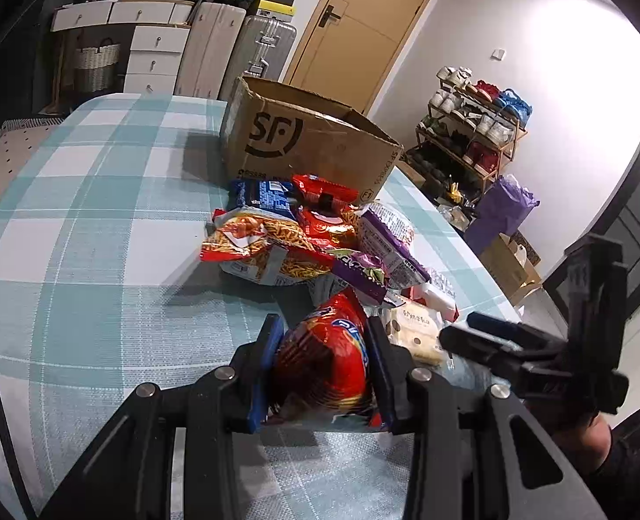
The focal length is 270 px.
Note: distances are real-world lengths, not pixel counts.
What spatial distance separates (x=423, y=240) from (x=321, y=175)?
0.607ft

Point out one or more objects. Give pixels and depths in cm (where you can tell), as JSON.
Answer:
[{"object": "red snack bag", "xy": [326, 359], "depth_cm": 8.4}, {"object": "checked table", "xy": [90, 224]}]

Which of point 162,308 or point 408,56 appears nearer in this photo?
point 162,308

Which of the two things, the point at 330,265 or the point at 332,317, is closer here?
the point at 332,317

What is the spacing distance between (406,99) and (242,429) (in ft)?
8.74

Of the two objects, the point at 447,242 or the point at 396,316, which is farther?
the point at 447,242

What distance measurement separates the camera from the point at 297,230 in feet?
0.59

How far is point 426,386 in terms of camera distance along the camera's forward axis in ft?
0.23

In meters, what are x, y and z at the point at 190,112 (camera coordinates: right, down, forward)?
(-0.237, -0.265, 0.397)

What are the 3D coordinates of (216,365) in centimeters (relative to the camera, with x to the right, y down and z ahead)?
(-6.6, 6.7, 15.3)

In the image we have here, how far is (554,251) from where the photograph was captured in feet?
4.05

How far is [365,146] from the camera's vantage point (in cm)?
29.1

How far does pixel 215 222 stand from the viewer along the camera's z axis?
8.86 inches

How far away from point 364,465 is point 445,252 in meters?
0.33

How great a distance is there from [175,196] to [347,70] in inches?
95.83

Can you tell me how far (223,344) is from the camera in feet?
0.54

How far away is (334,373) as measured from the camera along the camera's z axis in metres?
0.08

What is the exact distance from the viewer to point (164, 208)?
0.22m
